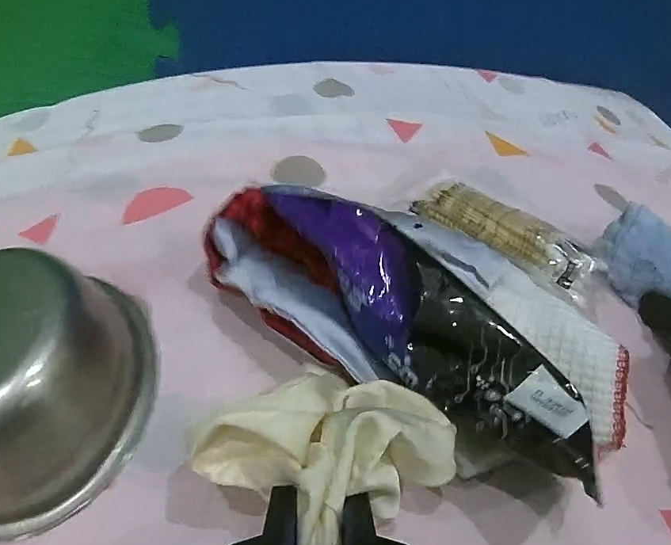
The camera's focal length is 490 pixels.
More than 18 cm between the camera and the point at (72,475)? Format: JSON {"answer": false}
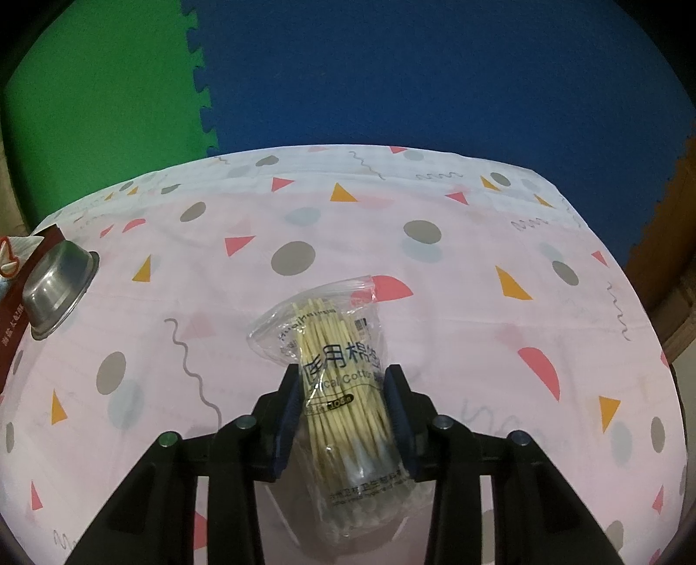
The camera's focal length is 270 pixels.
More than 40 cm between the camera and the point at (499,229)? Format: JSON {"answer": false}
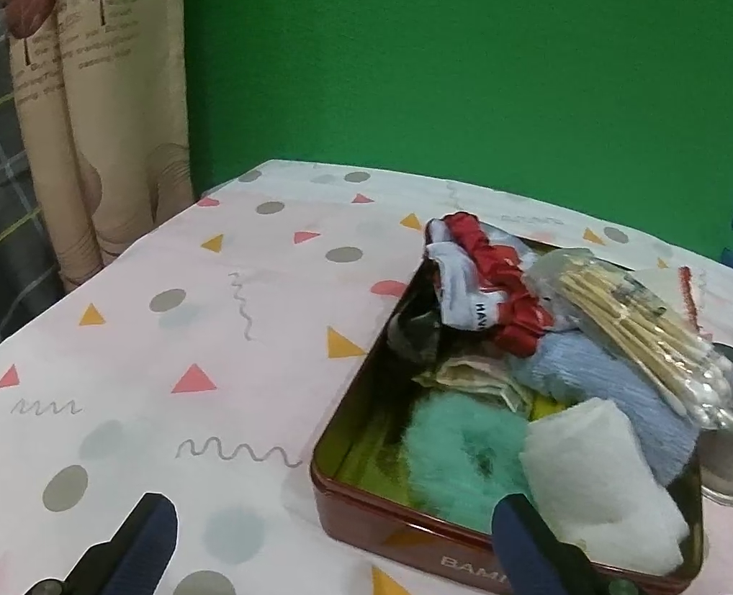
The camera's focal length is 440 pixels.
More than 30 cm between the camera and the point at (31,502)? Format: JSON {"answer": false}
